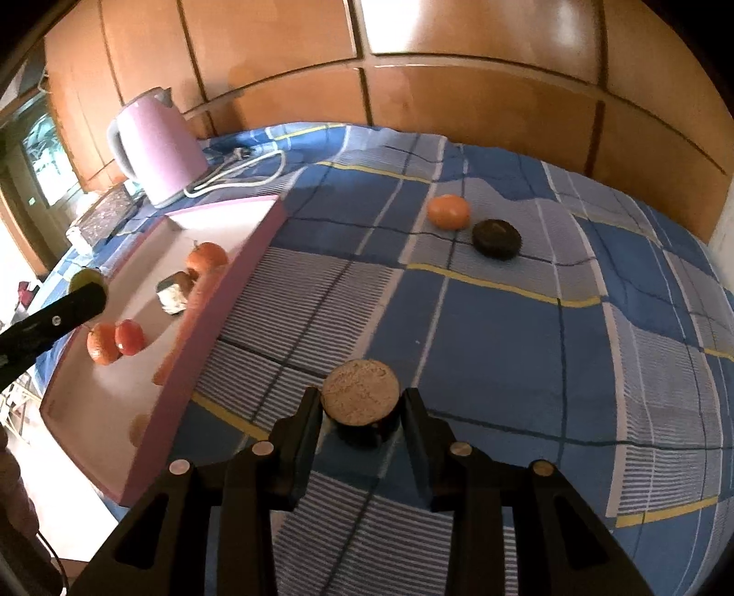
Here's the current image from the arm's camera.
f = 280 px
Q: Which of these is closer to the viewer: the checked cloth at column 503, row 344 or the orange at column 449, row 210?
A: The checked cloth
Q: What distance separates pixel column 463, row 189 from the camera?
A: 268 mm
Q: Distance from pixel column 269, row 217 to the orange at column 449, row 210?
A: 163 mm
Q: Between pixel column 463, row 189 and the checked cloth at column 503, row 344, how far is it?
A: 192 mm
